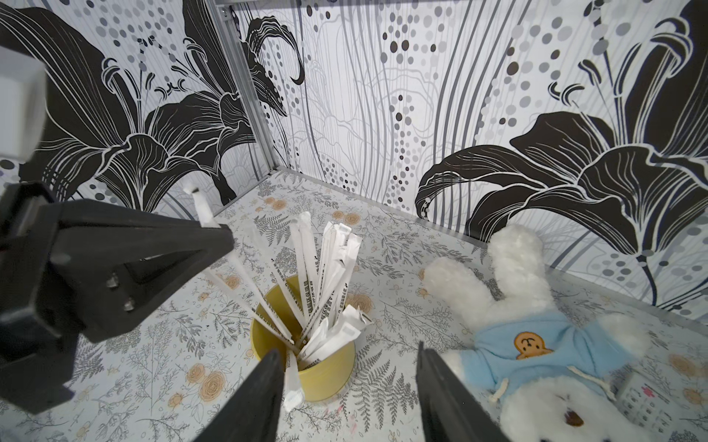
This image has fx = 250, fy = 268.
Suppose someone pokes the blue shirt at column 524, row 350 so it slides left in the picture; does it go toward the centre or away from the centre of the frame?

Toward the centre.

Dragging the blue shirt at column 524, row 350 to the left in the image: away from the centre or toward the centre?

Toward the centre.

